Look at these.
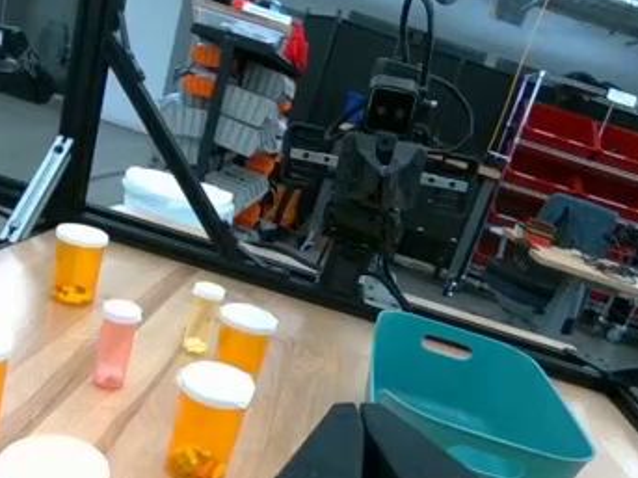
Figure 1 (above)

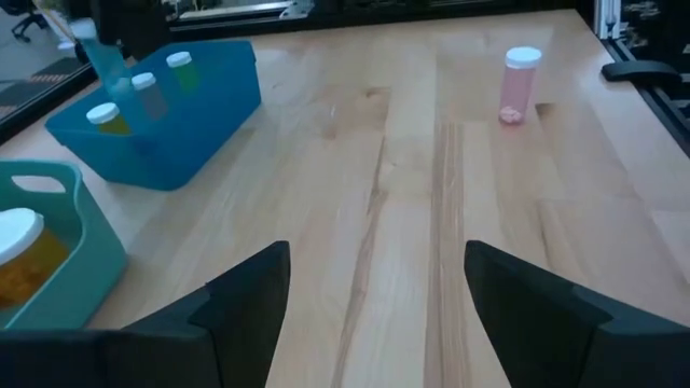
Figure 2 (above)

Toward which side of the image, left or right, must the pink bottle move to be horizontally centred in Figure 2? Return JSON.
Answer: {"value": "left"}
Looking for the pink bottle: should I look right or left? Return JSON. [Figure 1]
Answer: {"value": "left"}
